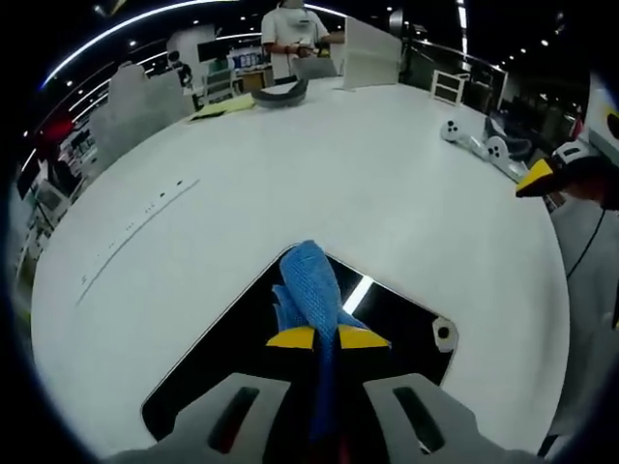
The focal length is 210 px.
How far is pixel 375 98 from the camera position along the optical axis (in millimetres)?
596

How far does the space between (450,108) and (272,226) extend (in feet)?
3.277

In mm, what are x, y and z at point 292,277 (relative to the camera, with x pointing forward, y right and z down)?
(120, -17, 24)

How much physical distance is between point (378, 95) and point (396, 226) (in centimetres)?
73.2

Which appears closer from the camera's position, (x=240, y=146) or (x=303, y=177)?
(x=303, y=177)

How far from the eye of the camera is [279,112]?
1.481ft

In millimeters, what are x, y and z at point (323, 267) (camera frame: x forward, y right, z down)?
(125, 2, 19)

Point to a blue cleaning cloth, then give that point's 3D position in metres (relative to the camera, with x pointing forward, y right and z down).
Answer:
[309,291], at (0.113, -0.006, 0.031)

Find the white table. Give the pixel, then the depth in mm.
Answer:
(291, 174), 250 mm

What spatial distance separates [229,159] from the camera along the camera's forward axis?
29.0 cm

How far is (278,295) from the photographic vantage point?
0.124 m

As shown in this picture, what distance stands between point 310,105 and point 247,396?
0.606 meters

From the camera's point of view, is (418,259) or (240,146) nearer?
(418,259)

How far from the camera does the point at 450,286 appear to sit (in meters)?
0.148

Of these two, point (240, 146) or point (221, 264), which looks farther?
point (240, 146)

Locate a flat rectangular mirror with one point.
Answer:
(387, 304)

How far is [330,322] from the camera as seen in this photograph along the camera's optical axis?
10.3 cm

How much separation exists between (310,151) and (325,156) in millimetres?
27

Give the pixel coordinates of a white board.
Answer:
(371, 54)

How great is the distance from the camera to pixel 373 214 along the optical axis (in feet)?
0.667

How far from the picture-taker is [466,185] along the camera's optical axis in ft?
0.812
